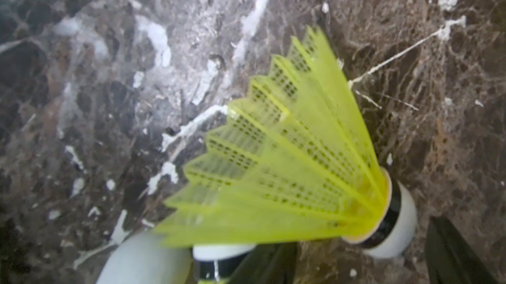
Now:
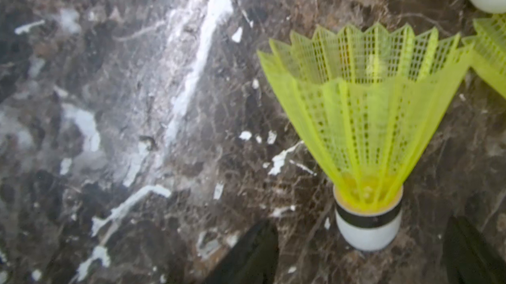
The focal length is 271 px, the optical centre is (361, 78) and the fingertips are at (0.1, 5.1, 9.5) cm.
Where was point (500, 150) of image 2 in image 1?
out of view
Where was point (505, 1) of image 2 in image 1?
out of view
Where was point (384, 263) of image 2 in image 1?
[444, 205]
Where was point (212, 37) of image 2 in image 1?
out of view
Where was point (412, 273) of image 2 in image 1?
[472, 218]
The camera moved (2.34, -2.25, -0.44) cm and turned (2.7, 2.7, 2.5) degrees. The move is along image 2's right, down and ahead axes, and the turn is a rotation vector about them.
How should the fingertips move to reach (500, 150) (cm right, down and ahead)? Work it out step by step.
In image 1: out of view, so can't triangulate
Depth by eye ≈ 13.0 cm
Right of the camera ≈ 6.7 cm
Down from the camera ≈ 3.2 cm
From the fingertips = (right, down, depth) - fingertips = (6.7, 3.2, 13.0) - (0.1, 5.1, 9.5) = (6.6, -1.9, 3.5) cm
Between the fingers? no
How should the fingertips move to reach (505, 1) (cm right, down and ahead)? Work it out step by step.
In image 1: out of view, so can't triangulate
Depth by eye ≈ 10.4 cm
Right of the camera ≈ 5.6 cm
Down from the camera ≈ -2.8 cm
From the fingertips = (right, down, depth) - fingertips = (5.6, -2.8, 10.4) - (0.1, 5.1, 9.5) = (5.5, -7.9, 0.9) cm
Between the fingers? no
